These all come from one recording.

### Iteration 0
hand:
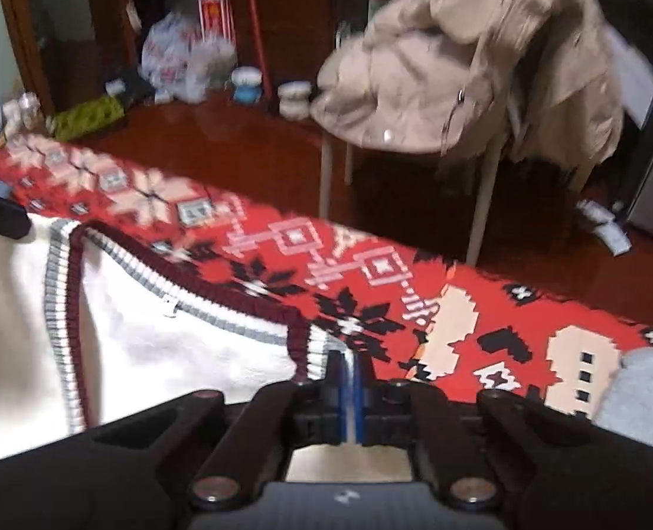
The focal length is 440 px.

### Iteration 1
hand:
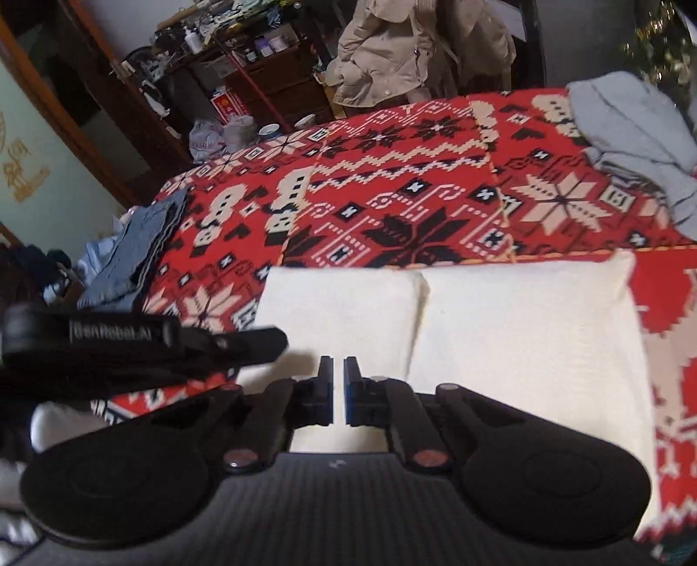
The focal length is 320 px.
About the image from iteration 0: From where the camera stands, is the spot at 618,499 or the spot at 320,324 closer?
The closer one is the spot at 618,499.
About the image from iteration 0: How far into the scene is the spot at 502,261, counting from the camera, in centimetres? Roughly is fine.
Somewhere near 105 centimetres.
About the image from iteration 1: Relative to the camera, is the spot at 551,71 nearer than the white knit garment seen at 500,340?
No
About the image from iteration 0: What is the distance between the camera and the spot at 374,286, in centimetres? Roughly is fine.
It's about 35 centimetres away.
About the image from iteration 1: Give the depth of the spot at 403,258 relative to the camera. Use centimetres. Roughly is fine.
It's about 28 centimetres away.
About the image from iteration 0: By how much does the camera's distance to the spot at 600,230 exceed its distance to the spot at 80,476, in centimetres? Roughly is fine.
106 centimetres more distance.
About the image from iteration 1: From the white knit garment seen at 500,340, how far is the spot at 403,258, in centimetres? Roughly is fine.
Just about 12 centimetres.
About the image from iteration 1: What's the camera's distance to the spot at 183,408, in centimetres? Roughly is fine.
That's 7 centimetres.
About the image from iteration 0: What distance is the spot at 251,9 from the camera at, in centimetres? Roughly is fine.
137 centimetres or so.
